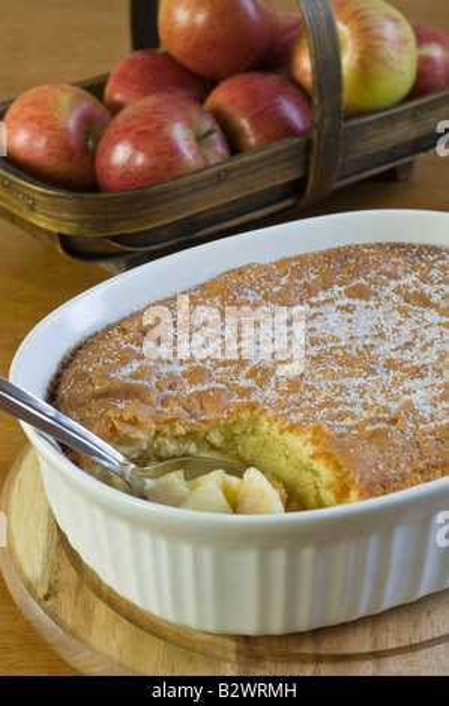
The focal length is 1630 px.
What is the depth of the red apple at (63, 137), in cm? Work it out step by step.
Edge pixels: (3, 118), (111, 118)
Real size ≈ 6.3 cm
Apparent size = 111 - 3 = 108 px
Depth = focal length * real size / apparent size = 1630 * 6.3 / 108 = 95.1 cm
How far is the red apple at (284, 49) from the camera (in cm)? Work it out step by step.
Edge pixels: (292, 14), (274, 73)
Real size ≈ 3.9 cm
Apparent size = sqrt((292 - 274)^2 + (73 - 14)^2) = 62 px
Depth = focal length * real size / apparent size = 1630 * 3.9 / 62 = 102.5 cm
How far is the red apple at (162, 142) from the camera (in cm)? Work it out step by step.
Edge pixels: (95, 172), (222, 133)
Real size ≈ 7.6 cm
Apparent size = sqrt((222 - 95)^2 + (172 - 133)^2) = 133 px
Depth = focal length * real size / apparent size = 1630 * 7.6 / 133 = 93.1 cm
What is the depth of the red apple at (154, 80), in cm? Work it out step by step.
Edge pixels: (102, 100), (208, 86)
Real size ≈ 6.6 cm
Apparent size = sqrt((208 - 102)^2 + (100 - 86)^2) = 107 px
Depth = focal length * real size / apparent size = 1630 * 6.6 / 107 = 100.5 cm
